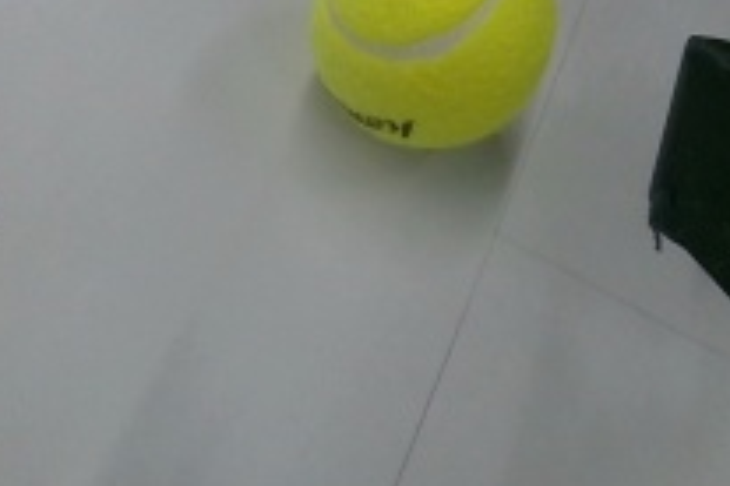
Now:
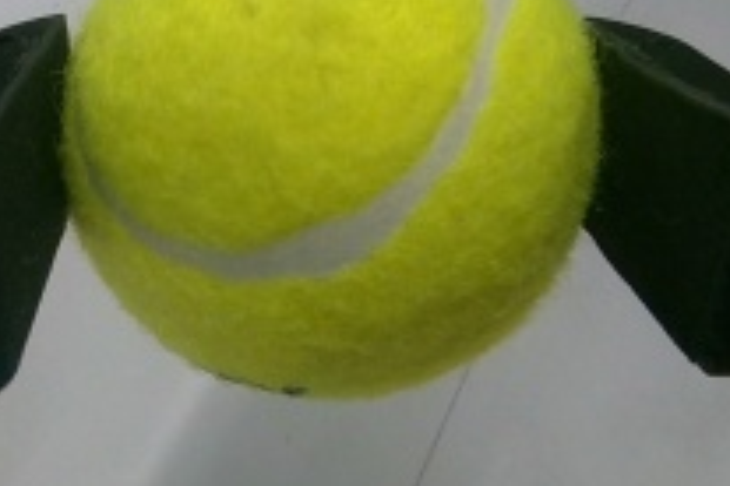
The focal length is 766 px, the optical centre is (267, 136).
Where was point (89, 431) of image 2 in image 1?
out of view
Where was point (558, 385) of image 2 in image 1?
[522, 427]
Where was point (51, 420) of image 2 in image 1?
out of view
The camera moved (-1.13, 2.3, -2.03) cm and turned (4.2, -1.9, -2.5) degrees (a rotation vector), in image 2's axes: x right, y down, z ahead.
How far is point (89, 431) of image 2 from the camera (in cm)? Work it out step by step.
Match in image 1: out of view, so can't triangulate
Estimated depth ≈ 17.9 cm
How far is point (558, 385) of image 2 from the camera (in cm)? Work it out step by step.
Match in image 1: (522, 427)
Lens distortion: small
Without the rotation = (522, 427) rotated by (-4.2, 1.9, 2.5) degrees = (544, 509)
Disparity in y = 509 − 385 = 124 px
Pixels from centre = 509 − 136 = 373 px
Depth = (focal length × move down − pixels from centre × move ahead) ÷ disparity = (766 × 2.3 − 373 × (-2.03)) ÷ 124 = (1761.8 − (-757.19)) ÷ 124 = 2518.99 ÷ 124 = 20.3 cm
